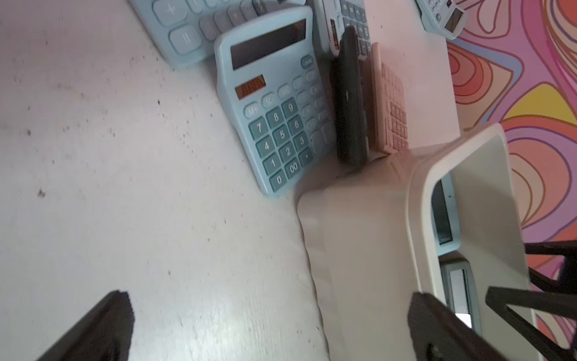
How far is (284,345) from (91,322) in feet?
0.776

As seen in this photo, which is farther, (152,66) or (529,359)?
(529,359)

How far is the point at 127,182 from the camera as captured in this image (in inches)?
7.69

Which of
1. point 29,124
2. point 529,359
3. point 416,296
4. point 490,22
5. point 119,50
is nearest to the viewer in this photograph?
point 416,296

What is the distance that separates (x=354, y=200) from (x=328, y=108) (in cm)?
12.7

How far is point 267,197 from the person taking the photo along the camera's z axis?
274 mm

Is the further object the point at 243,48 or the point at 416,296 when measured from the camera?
the point at 243,48

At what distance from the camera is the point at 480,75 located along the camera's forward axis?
2.024 ft

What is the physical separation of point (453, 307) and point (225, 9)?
0.394 meters

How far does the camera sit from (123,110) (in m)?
0.193

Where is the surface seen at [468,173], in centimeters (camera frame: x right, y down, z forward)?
(20.7, -1.0, 32.4)

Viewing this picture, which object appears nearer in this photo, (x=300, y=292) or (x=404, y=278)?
(x=404, y=278)

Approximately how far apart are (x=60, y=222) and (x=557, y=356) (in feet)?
1.275

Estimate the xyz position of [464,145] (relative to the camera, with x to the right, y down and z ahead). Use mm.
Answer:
(136, -26, 216)

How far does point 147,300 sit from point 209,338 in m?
0.061

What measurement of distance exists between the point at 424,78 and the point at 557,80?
0.871 feet

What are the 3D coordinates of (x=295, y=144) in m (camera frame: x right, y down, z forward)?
(0.007, -0.035, 0.275)

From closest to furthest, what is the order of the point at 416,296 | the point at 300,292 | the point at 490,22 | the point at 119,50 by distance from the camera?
1. the point at 416,296
2. the point at 119,50
3. the point at 300,292
4. the point at 490,22

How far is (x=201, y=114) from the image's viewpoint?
0.231 m

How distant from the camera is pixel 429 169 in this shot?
18.1cm

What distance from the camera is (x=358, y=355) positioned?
0.263 meters

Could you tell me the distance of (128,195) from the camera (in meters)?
0.196

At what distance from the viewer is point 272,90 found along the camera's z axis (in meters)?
0.251
